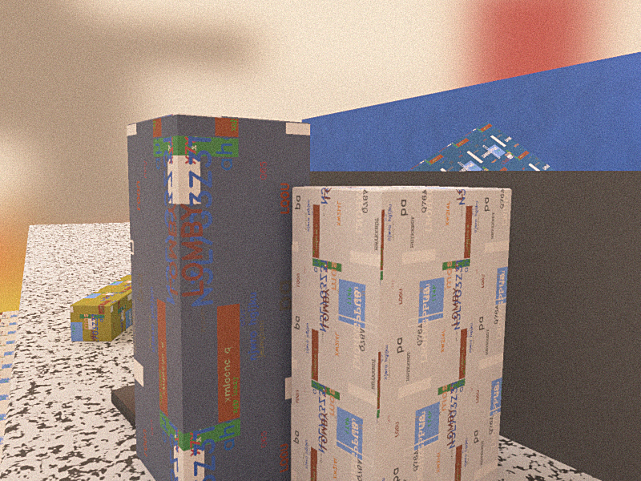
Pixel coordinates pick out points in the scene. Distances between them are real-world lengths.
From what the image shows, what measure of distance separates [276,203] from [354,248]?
5.5 cm

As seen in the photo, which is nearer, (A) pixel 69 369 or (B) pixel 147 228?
(B) pixel 147 228

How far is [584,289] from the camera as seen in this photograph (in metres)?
0.306

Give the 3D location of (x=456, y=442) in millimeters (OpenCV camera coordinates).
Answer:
(68, 102, 278)

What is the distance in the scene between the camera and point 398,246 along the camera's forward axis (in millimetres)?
237

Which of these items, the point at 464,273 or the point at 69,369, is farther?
the point at 69,369

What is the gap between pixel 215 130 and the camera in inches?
10.00

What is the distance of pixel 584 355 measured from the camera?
0.309m

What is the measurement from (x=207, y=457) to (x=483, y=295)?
0.159 metres

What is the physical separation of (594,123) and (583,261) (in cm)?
84.3

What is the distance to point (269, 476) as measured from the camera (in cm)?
29.1

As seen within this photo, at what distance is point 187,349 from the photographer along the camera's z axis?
0.257m

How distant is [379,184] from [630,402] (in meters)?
0.226

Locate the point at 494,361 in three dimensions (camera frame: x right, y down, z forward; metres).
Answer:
(0.093, 0.064, 0.293)

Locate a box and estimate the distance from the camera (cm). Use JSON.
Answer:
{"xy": [397, 332], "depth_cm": 24.2}

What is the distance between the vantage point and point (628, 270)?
0.941 feet

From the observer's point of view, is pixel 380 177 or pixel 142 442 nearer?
pixel 142 442

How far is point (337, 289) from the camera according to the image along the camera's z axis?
0.253 meters
